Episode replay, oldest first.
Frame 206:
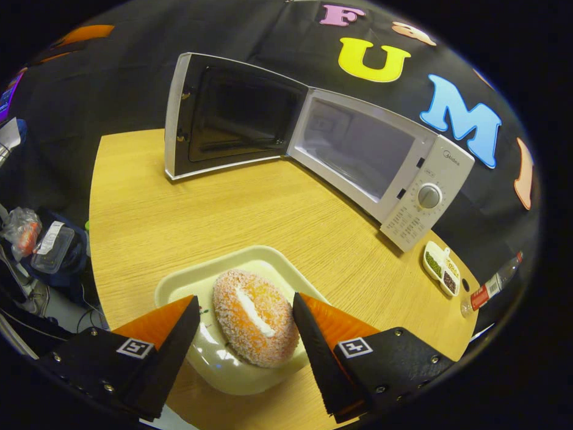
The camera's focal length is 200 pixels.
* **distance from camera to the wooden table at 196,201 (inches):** 10.3
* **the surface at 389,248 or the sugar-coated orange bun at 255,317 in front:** sugar-coated orange bun at 255,317
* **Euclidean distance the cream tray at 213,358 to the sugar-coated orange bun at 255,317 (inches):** 2.4
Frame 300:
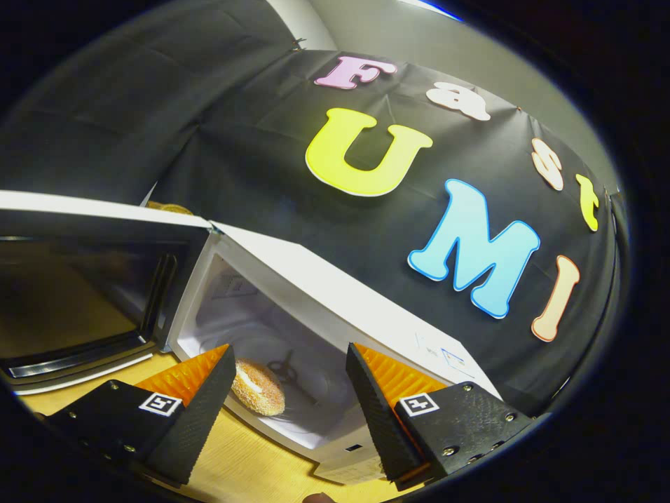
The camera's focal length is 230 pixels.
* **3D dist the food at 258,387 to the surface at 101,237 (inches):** 10.0
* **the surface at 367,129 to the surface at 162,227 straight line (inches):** 25.9
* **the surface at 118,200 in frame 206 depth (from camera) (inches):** 7.9
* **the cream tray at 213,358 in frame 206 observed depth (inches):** 4.4
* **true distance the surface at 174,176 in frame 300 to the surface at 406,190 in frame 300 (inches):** 31.1
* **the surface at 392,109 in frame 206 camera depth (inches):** 22.6
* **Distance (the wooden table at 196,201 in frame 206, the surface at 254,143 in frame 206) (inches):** 8.1
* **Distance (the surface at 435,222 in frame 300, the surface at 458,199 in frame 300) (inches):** 4.1
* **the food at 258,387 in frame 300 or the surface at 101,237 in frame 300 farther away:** food at 258,387 in frame 300
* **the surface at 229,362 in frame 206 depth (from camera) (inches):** 4.4
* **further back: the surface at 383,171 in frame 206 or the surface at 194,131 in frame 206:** surface at 383,171 in frame 206
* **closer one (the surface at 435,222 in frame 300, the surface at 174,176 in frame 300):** surface at 435,222 in frame 300
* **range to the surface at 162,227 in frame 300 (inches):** 6.0
